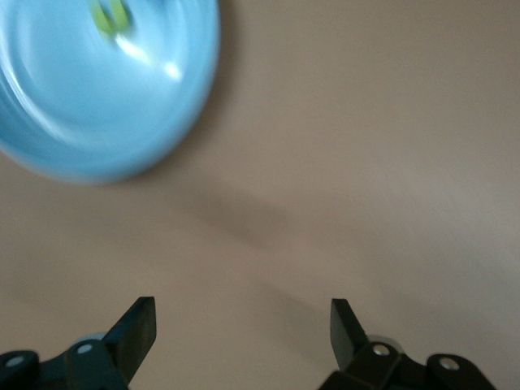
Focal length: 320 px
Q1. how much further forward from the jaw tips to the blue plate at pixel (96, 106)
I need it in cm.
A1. About 8.0 centimetres.

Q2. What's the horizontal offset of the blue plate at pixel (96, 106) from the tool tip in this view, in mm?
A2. Left: 114 millimetres.

